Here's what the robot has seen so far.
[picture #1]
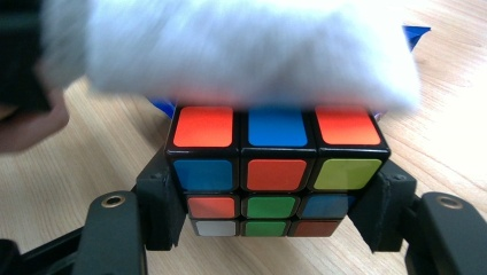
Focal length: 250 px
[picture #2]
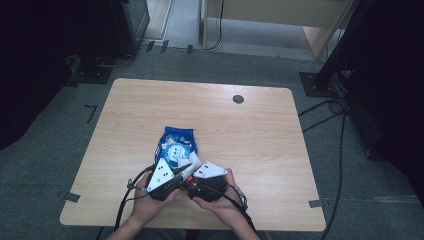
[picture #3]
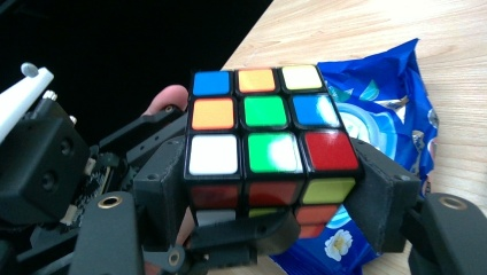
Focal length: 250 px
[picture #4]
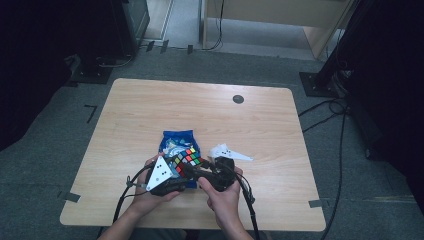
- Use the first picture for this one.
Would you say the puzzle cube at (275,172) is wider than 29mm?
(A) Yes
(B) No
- (A)
